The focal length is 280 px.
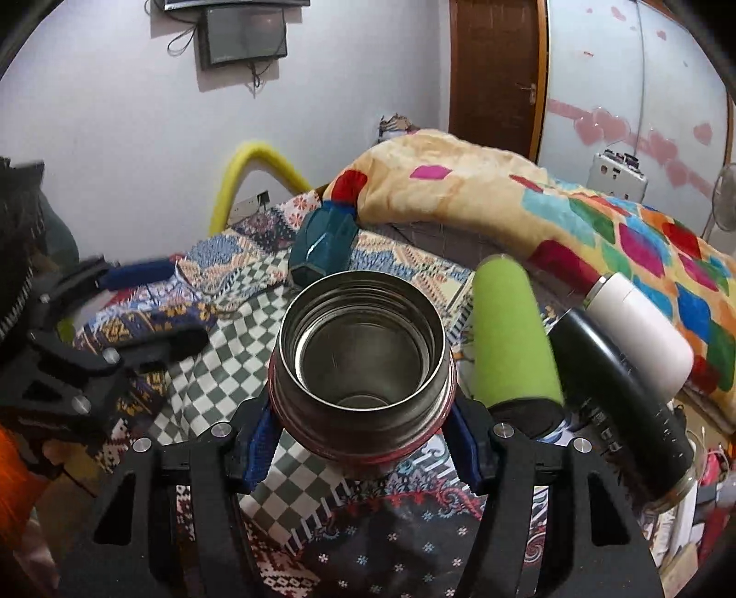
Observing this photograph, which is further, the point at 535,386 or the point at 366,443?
the point at 535,386

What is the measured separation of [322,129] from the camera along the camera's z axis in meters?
1.35

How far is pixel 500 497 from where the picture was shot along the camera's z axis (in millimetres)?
48

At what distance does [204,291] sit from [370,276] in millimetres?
409

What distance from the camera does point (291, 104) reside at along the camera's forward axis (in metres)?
1.12

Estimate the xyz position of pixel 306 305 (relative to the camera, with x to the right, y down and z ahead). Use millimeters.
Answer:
(-21, 0, 108)

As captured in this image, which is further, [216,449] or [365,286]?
[365,286]

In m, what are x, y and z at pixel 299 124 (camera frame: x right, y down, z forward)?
(-0.312, -0.923, 1.223)

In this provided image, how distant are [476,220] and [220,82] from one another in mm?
1150

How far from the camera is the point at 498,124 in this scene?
1.97 m

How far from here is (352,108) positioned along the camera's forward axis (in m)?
1.44

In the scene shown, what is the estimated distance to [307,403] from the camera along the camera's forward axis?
0.08 metres

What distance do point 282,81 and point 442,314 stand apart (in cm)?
137.0

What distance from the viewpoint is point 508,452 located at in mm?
62

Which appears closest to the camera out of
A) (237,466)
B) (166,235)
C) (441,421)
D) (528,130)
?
(237,466)

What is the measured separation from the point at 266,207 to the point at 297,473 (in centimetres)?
138.3

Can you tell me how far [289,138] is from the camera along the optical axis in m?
1.22
